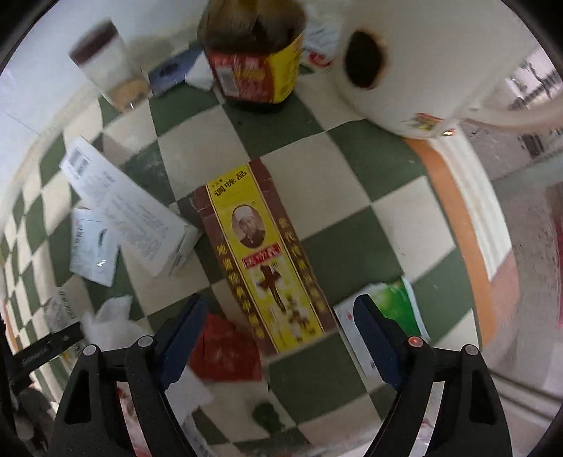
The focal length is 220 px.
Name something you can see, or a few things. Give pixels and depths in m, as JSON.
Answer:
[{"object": "red wrapper", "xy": [225, 351], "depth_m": 0.148}, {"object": "flattened yellow-and-brown seasoning carton", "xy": [262, 257], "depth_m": 0.157}, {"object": "green-and-white packet", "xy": [390, 309], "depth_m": 0.157}]

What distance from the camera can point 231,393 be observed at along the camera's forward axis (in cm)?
14.9

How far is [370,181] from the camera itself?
167 mm

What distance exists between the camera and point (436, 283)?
159 millimetres

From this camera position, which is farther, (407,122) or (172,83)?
(172,83)

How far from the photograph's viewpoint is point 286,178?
0.168m

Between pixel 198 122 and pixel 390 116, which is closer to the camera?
pixel 390 116

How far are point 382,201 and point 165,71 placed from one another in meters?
0.285

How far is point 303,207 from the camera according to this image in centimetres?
16.5

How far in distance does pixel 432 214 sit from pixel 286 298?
0.152m

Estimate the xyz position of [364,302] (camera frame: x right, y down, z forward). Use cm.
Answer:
(4.0, 3.0, 9.4)

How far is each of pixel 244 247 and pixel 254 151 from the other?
80mm

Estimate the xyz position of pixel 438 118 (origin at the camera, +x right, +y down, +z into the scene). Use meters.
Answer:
(0.132, -0.100, 0.124)

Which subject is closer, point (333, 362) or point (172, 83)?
point (333, 362)

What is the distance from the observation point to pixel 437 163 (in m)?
0.169

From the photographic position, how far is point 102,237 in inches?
6.43

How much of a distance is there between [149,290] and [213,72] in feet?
0.618

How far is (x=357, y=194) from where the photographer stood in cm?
16.6
